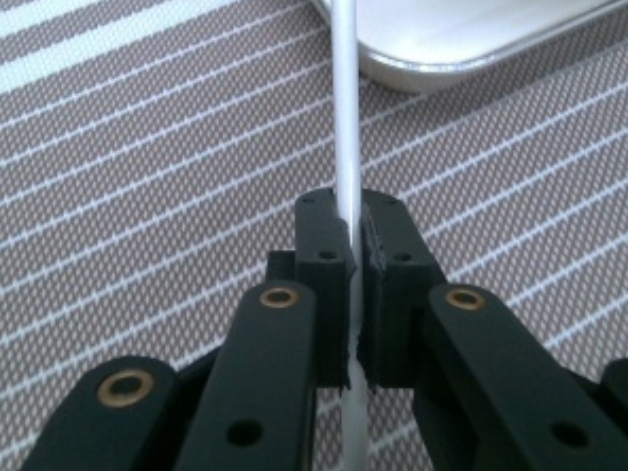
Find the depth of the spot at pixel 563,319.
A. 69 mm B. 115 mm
B.
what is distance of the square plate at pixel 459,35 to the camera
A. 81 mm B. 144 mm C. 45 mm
B.
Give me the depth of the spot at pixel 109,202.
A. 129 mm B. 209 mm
A.
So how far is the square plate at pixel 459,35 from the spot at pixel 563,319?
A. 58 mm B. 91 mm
B.
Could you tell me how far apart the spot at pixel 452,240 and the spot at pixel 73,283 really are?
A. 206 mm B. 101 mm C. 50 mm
B.
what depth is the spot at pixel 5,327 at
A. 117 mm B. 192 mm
A.
